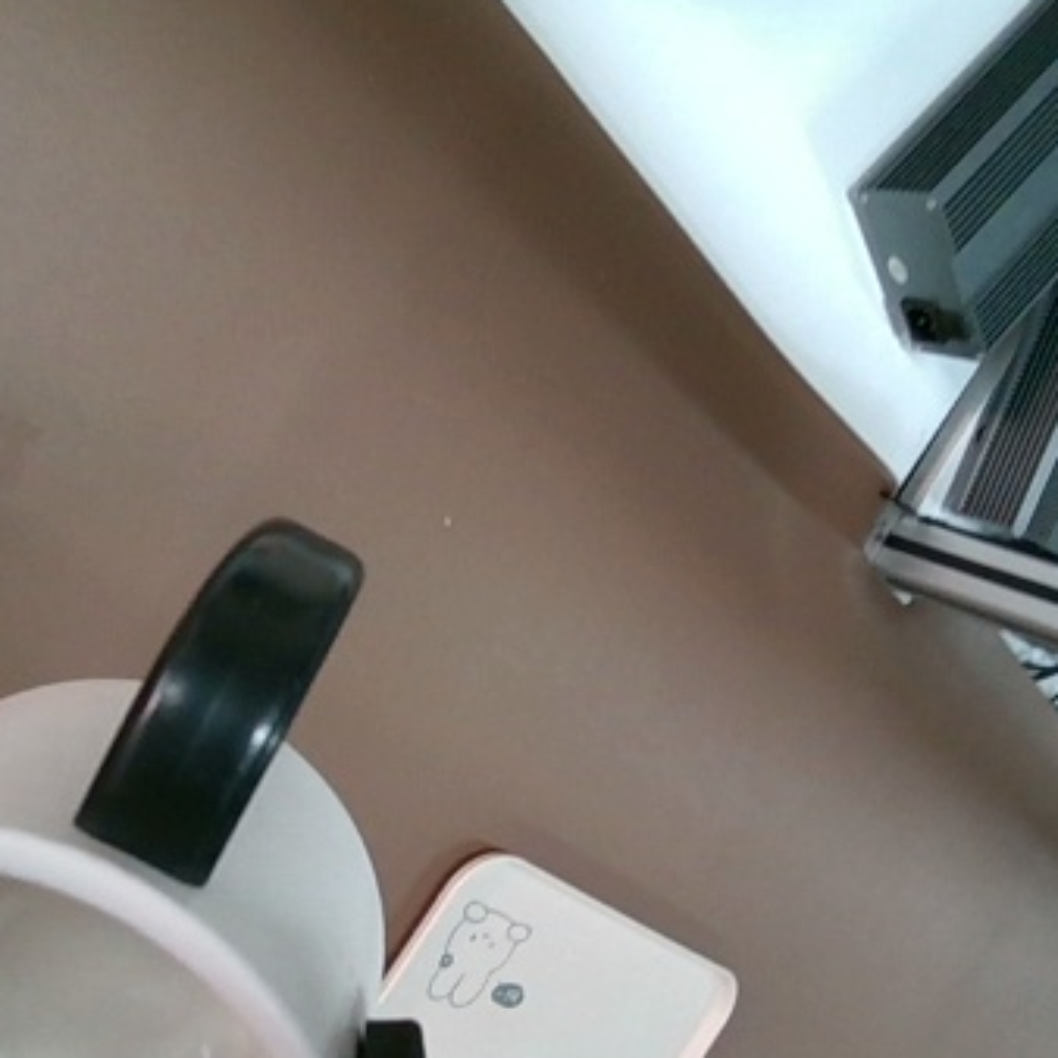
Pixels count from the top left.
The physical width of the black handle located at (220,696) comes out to 0.7 inches.
